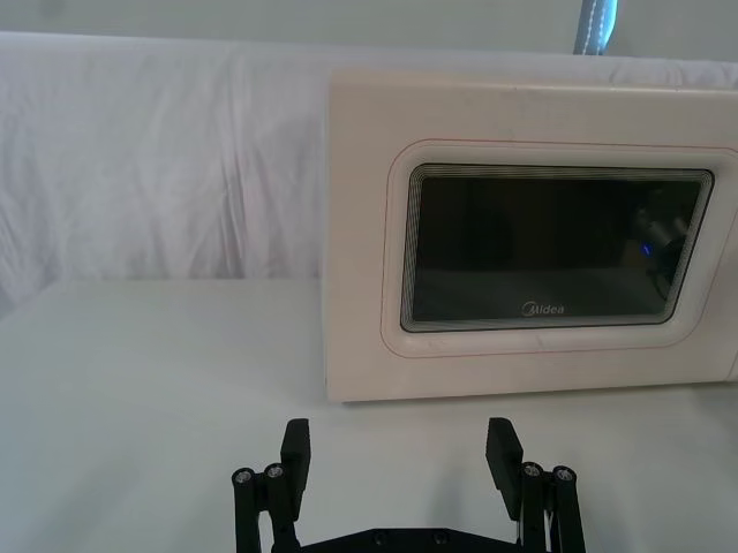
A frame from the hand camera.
Prompt: The point at (513, 48) and the point at (539, 266): which is further from the camera?
[1] the point at (513, 48) [2] the point at (539, 266)
Response: [1] the point at (513, 48)

Prompt: If I'm looking through this camera, how far away is the point at (671, 28)?
[1] 1.87 m [2] 0.88 m [3] 3.95 m
Response: [2] 0.88 m

Prompt: Give the depth of the point at (247, 406) relative to the camera.
[1] 0.38 m [2] 0.71 m
Response: [1] 0.38 m

Prompt: How far off is the point at (513, 48) from the point at (155, 394)?
[1] 0.83 m [2] 0.38 m [3] 0.56 m
Response: [1] 0.83 m

Prompt: what's the real distance the point at (280, 198) to the point at (671, 28)
[1] 0.84 m [2] 1.18 m
Response: [1] 0.84 m

